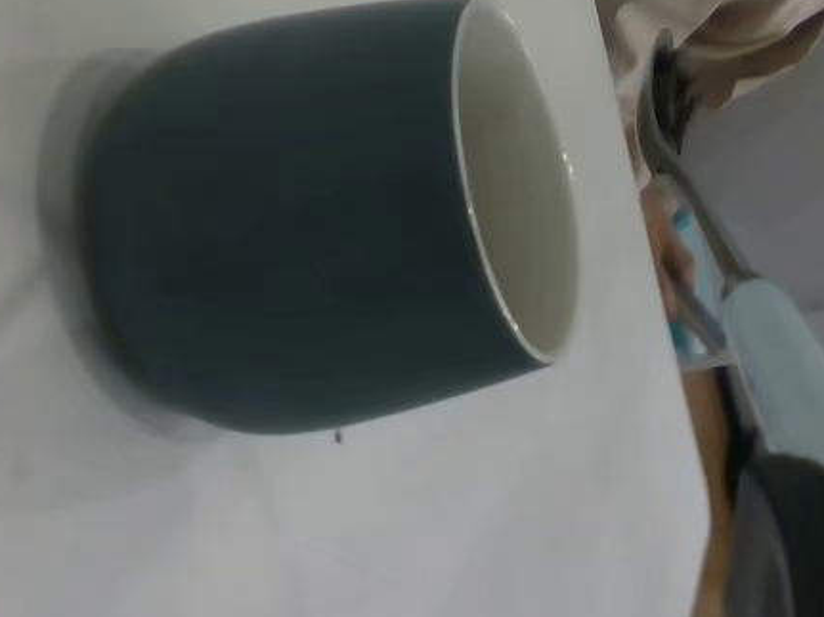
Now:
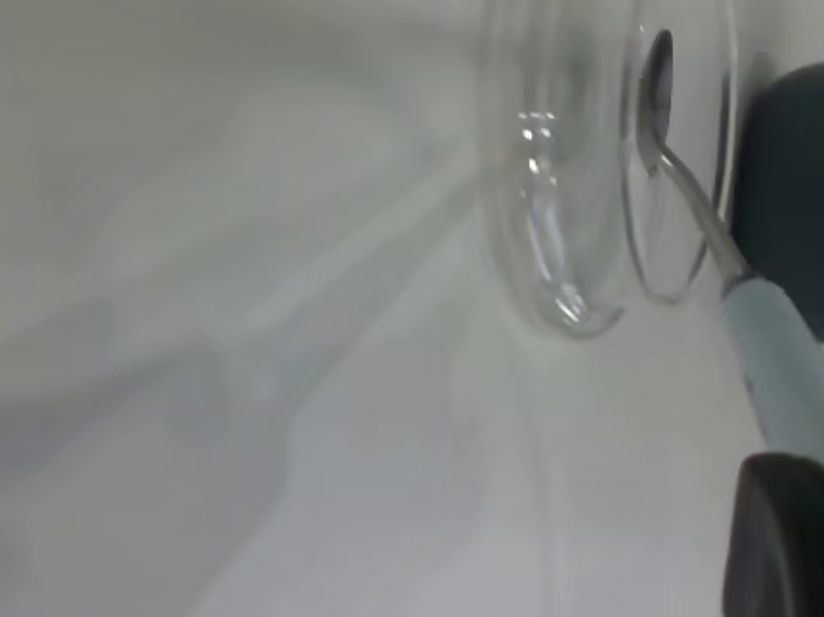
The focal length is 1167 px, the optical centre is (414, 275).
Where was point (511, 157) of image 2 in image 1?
out of view
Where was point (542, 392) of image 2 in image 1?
out of view
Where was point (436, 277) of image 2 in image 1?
out of view
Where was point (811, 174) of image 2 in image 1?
[173, 237]
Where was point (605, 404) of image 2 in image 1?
out of view
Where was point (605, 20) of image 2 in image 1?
out of view
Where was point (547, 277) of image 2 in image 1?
out of view
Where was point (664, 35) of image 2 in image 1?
out of view
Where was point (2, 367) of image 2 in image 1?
out of view
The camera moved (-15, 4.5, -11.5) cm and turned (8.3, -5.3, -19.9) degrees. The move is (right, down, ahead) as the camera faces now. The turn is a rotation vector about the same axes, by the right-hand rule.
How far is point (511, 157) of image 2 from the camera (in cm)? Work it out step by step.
Same point in image 1: out of view, so can't triangulate
Depth by eye ≈ 21.8 cm
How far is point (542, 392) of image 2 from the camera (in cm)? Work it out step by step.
Same point in image 1: out of view, so can't triangulate
Depth by eye ≈ 24.1 cm
